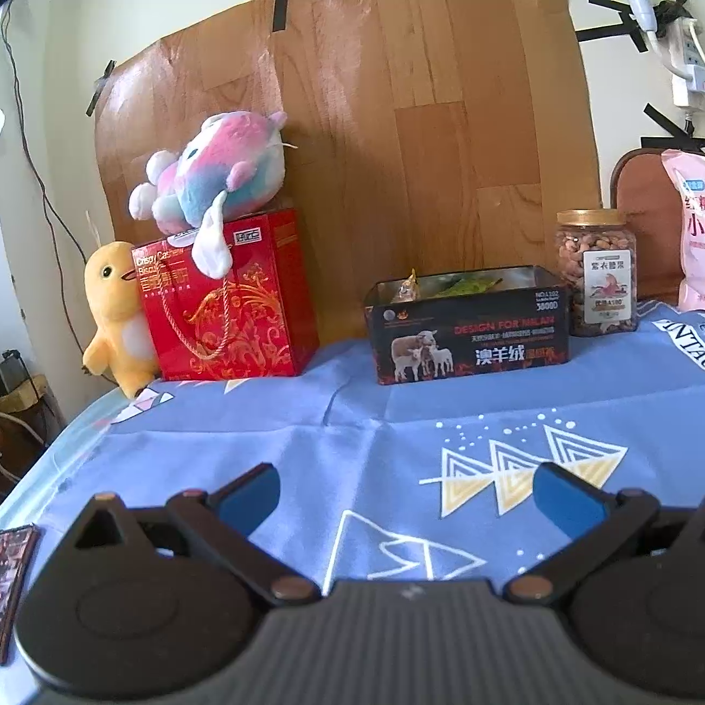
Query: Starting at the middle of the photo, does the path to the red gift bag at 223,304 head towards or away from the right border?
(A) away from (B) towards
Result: A
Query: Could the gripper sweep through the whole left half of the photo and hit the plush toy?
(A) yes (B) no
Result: A
